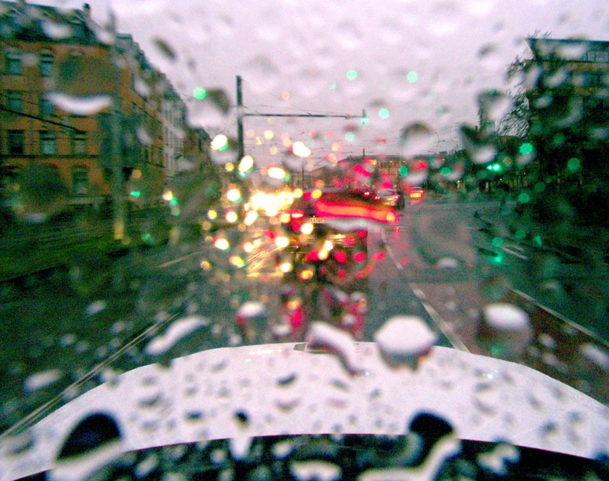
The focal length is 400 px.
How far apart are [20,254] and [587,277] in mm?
11222

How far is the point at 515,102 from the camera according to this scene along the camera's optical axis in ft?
68.9

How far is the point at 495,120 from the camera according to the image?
2346 cm

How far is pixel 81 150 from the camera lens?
35839 mm

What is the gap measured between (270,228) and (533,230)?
9768mm

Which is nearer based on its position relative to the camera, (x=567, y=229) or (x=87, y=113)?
(x=567, y=229)

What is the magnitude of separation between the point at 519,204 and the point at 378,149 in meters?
15.8

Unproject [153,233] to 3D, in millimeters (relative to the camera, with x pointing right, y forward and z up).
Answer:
(-4747, 13061, 258)

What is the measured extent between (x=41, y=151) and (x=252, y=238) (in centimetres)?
3564

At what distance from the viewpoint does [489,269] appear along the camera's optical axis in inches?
300

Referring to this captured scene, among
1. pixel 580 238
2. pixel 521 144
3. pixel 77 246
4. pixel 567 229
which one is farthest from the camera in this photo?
pixel 521 144

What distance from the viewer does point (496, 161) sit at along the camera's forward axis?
19919mm

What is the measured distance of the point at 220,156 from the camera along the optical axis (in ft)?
179

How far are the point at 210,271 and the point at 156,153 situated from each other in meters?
45.2

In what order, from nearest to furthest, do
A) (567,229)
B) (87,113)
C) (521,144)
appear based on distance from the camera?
(567,229) → (521,144) → (87,113)

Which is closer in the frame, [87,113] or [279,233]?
[279,233]

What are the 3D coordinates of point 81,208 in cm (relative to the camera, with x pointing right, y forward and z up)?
(-1960, 3632, 294)

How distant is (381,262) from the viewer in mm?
7695

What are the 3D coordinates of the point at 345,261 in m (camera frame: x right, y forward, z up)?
(0.80, 7.76, -0.37)

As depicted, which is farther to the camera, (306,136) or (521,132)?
(521,132)

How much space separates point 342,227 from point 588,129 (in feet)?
70.0

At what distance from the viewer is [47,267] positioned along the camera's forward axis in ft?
26.1

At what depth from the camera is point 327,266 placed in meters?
7.76
